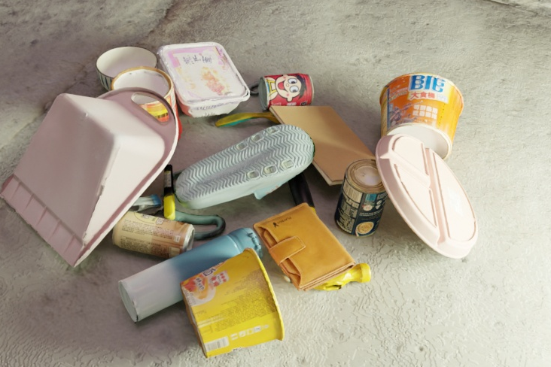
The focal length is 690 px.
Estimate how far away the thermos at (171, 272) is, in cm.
101.7
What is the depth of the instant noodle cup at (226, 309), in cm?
94.6
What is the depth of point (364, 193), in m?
1.075
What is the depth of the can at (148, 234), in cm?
106.2
